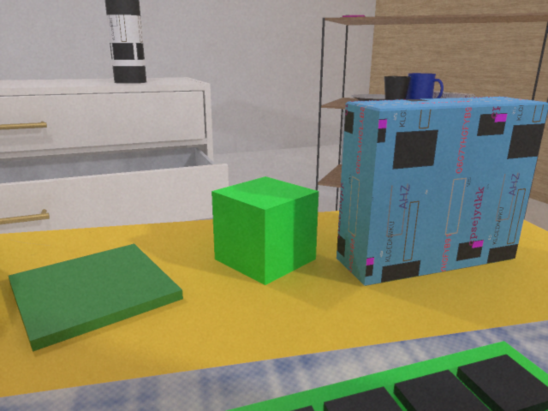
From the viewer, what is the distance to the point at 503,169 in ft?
0.61

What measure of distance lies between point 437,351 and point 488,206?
0.08 metres

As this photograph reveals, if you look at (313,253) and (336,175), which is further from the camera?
(336,175)

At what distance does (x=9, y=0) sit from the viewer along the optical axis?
2502mm

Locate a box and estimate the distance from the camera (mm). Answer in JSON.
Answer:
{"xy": [435, 183], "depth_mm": 176}

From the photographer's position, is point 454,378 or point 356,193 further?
point 356,193

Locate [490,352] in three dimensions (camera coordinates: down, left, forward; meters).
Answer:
(0.041, -0.061, 0.121)

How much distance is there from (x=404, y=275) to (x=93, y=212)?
0.75 m

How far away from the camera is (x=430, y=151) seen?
17.0cm

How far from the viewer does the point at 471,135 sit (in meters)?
0.17

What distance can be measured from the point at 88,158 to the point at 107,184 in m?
0.28

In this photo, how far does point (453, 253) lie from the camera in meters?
0.19

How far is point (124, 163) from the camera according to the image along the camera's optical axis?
1.08 metres

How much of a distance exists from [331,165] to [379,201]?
282.4 centimetres

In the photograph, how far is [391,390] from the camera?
0.351 ft

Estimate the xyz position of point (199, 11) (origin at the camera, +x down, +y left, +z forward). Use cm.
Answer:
(-131.1, 50.6, 289.9)

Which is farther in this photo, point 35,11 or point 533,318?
point 35,11

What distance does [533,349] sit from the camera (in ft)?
0.47
